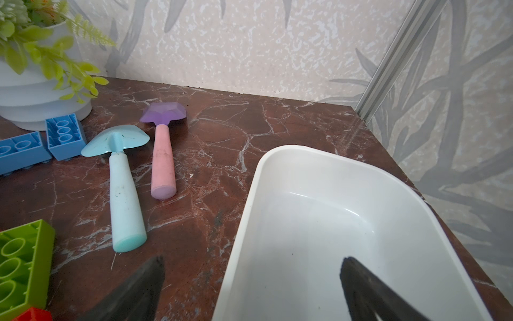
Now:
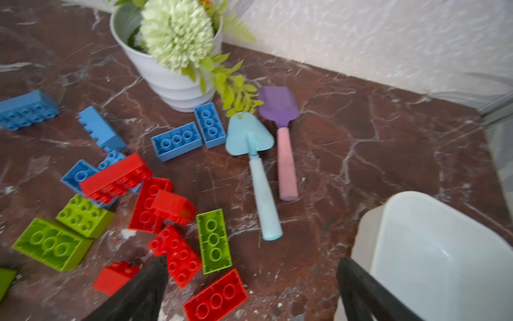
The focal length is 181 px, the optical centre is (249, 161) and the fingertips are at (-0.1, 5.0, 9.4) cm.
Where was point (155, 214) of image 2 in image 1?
out of view
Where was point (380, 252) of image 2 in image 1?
[250, 211]
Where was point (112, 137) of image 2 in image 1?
out of view
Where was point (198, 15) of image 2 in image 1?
out of view
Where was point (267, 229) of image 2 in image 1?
[118, 232]
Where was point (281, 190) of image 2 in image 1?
[152, 184]
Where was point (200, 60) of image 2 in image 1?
out of view
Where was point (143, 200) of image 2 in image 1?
out of view
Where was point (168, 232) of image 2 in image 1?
out of view
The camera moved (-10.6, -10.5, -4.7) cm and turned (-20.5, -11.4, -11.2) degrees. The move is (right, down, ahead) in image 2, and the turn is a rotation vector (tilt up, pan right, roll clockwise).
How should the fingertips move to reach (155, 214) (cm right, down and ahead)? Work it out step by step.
Match in image 1: out of view, so can't triangulate
Depth by eye ≈ 20.3 cm
Right of the camera ≈ -10.5 cm
Down from the camera ≈ 5.5 cm
Offset = (right, down, depth) - fingertips = (-10.5, 5.5, 20.3) - (-0.1, 5.0, 9.4) = (-10.4, 0.5, 10.9) cm
If I closed now, would that point be between the fingertips? no
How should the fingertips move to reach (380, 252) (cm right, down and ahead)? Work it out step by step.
Match in image 1: (250, 211)
Lens distortion: small
With the camera's turn undone = (250, 211) rotated by (20.5, 11.4, 11.2) degrees = (283, 148)
Parallax in y = 148 - 252 = -104 px
Pixels from centre = 148 - 161 = -13 px
Depth = (focal length × move down - pixels from centre × move ahead) / parallax = (181 × (-10.5) - (-13) × (-4.7)) / (-104) = (-1900.5 - 61.1) / (-104) = -1961.6 / (-104) = 18.9 cm
Right of the camera ≈ 13.7 cm
Down from the camera ≈ 8.8 cm
Offset = (right, down, depth) - fingertips = (13.7, 8.8, 18.9) - (-0.1, 5.0, 9.4) = (13.8, 3.8, 9.5) cm
If I closed now, would that point be between the fingertips? no
